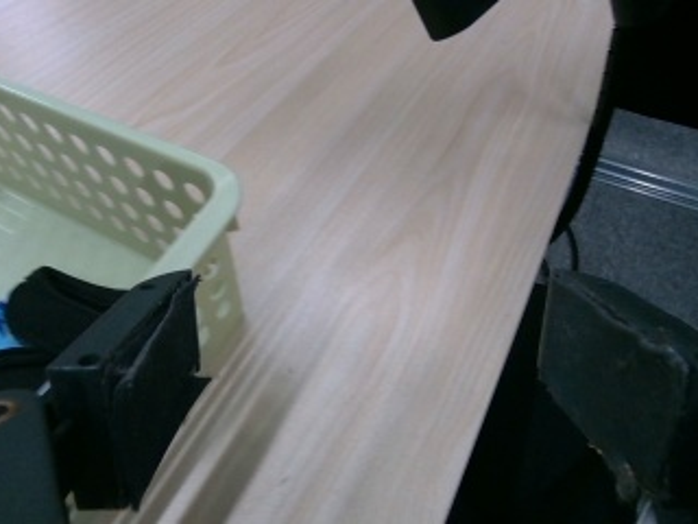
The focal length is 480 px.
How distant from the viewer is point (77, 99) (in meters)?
0.318

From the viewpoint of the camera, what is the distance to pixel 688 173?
3.599 feet

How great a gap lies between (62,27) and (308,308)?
1.115 feet

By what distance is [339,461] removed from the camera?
18.3 cm

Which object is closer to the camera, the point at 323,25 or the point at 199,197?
the point at 199,197

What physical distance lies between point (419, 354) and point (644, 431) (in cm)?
14.3

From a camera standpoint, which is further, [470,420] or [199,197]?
[470,420]

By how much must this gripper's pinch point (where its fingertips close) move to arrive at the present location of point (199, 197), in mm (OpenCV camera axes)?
(-60, -31, 58)

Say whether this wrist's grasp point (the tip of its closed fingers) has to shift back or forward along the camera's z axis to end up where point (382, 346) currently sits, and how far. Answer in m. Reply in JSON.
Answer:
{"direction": "forward", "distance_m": 0.100}

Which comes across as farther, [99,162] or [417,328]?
[417,328]

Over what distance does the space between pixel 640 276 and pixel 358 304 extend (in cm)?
91.5

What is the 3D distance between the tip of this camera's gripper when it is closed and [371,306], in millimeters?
113

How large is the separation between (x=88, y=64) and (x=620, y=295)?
1.274 ft

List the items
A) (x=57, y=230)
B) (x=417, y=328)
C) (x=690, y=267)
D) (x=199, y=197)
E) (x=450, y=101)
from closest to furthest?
(x=199, y=197), (x=417, y=328), (x=57, y=230), (x=450, y=101), (x=690, y=267)

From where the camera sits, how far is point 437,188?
274 millimetres

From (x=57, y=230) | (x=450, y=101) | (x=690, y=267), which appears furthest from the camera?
(x=690, y=267)

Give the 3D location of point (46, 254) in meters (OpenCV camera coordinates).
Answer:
(-0.157, -0.004, 0.238)

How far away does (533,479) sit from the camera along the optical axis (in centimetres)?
29.1

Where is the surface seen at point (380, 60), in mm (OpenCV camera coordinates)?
(23, -151, 354)

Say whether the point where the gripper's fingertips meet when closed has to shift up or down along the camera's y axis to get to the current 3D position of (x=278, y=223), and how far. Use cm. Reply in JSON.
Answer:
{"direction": "up", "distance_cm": 2.8}

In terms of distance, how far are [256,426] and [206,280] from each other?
0.064 meters

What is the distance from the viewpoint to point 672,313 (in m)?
0.900

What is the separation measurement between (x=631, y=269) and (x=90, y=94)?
98.1 centimetres

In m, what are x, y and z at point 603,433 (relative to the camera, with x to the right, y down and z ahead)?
(0.042, 0.029, 0.080)

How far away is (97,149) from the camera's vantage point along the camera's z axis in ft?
0.608

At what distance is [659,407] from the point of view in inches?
2.65

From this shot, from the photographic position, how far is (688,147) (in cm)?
114.7
